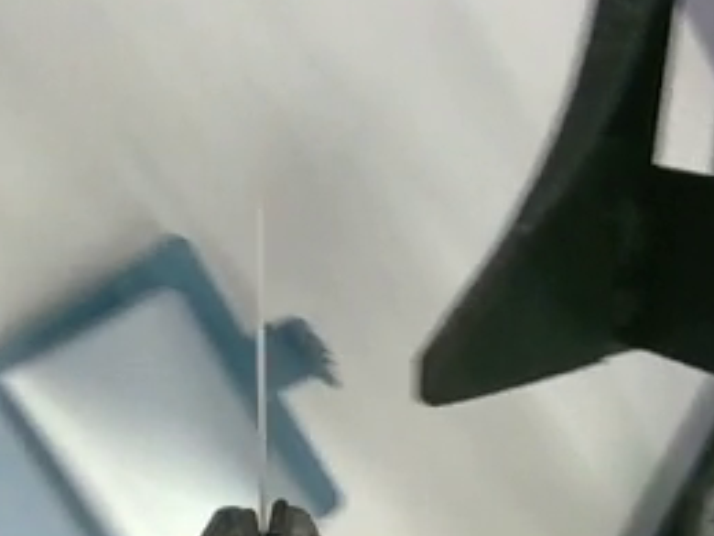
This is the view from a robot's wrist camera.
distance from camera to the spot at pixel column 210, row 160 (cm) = 38.0
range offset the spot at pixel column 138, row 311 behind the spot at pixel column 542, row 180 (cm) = 7.1
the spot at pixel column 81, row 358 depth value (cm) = 32.6
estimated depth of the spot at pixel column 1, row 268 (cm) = 31.7
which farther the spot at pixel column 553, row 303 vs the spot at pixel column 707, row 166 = spot at pixel column 707, row 166
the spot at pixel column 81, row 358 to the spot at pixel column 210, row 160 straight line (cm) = 9.1
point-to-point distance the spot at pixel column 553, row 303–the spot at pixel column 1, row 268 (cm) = 16.2
